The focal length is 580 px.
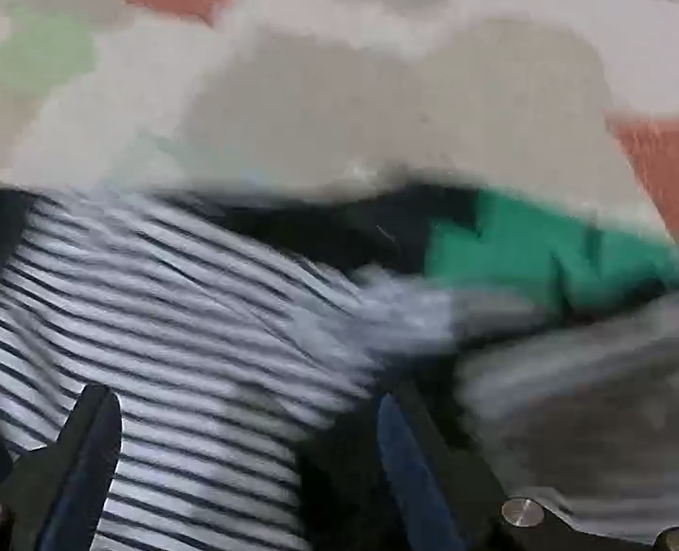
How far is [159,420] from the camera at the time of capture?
6.05 inches

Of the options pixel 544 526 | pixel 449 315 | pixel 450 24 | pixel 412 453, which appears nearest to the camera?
pixel 544 526

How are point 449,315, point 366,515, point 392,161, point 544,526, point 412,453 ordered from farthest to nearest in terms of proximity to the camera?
point 392,161 > point 449,315 > point 366,515 > point 412,453 > point 544,526

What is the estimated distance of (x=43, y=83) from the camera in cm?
26.4

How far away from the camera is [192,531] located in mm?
140

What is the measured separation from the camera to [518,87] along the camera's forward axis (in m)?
0.238

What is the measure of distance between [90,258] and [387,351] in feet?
0.320

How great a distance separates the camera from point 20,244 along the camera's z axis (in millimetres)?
174

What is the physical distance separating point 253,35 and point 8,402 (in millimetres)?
206

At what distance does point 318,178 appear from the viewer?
0.217 meters

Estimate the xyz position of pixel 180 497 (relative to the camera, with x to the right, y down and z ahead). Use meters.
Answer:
(-0.041, 0.060, 0.144)

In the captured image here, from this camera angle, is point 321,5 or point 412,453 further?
point 321,5

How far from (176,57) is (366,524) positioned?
0.757 ft

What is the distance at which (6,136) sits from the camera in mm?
245

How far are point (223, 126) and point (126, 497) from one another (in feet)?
0.508

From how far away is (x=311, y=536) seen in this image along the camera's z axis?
137mm

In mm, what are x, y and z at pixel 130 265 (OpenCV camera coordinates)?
(-65, -3, 174)

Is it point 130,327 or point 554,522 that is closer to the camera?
point 554,522

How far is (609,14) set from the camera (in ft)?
0.872

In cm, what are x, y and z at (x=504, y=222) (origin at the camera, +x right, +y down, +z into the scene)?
(5.6, -1.7, 19.0)

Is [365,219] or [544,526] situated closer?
[544,526]

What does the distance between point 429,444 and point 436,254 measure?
88 millimetres

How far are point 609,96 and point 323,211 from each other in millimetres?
150
